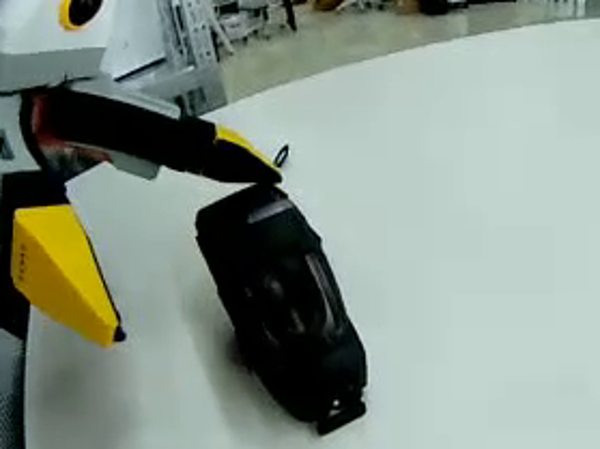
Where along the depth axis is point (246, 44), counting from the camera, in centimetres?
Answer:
About 431.3 centimetres.
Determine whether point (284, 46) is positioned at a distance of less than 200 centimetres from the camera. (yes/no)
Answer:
No.
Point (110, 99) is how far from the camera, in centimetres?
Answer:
About 21.4 centimetres.
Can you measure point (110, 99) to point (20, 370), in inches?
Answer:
About 8.0 inches.
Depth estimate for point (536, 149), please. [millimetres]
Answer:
About 334 millimetres.
